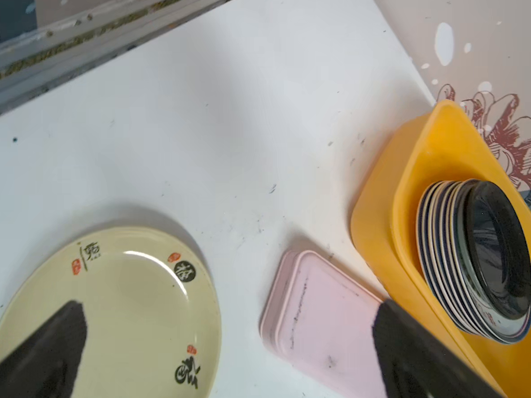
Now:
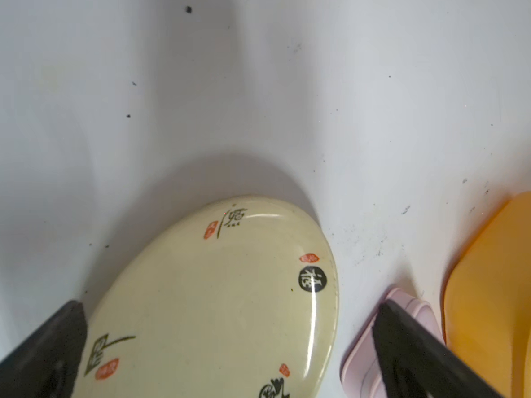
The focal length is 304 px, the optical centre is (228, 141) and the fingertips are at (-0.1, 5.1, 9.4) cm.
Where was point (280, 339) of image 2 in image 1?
[179, 326]
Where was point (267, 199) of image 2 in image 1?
[111, 229]
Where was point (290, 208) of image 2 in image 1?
[133, 229]
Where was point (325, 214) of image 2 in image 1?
[188, 220]
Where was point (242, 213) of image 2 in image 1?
[96, 246]
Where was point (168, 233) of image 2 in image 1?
[33, 282]
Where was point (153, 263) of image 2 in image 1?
[30, 303]
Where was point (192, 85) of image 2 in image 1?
[33, 182]
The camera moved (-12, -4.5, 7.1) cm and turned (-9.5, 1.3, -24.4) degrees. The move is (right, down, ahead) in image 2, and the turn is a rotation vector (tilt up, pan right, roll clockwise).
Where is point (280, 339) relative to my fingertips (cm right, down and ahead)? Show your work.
In image 1: (179, 326)
Lens distortion: small
Without the rotation = (179, 326) rotated by (9.5, -1.3, 24.4) degrees = (119, 230)
Parallax in x = 119 - 280 = -161 px
Pixels from centre = 119 - 228 = -109 px
Depth = (focal length * move right - pixels from centre * move ahead) / parallax = (304 * (-12) - (-109) * 7.1) / (-161) = (-3648 - (-773.9)) / (-161) = -2874.1 / (-161) = 17.9 cm
Right of the camera: about 3.1 cm
Down from the camera: about 10.9 cm
Offset = (right, down, depth) - fingertips = (3.1, 10.9, 17.9) - (-0.1, 5.1, 9.4) = (3.2, 5.8, 8.5) cm
If I closed now, would that point be between the fingertips? no
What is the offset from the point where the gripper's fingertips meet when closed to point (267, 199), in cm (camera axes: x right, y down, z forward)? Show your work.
In image 1: (111, 229)
Lens distortion: small
Without the rotation = (111, 229) rotated by (9.5, -1.3, 24.4) degrees = (90, 122)
Parallax in x = 90 - 267 = -177 px
Pixels from centre = 90 - 228 = -138 px
Depth = (focal length * move right - pixels from centre * move ahead) / parallax = (304 * (-12) - (-138) * 7.1) / (-177) = (-3648 - (-979.8)) / (-177) = -2668.2 / (-177) = 15.1 cm
Right of the camera: about 2.0 cm
Down from the camera: about 2.7 cm
Offset = (right, down, depth) - fingertips = (2.0, 2.7, 15.1) - (-0.1, 5.1, 9.4) = (2.1, -2.4, 5.7) cm
If I closed now, would that point be between the fingertips? no
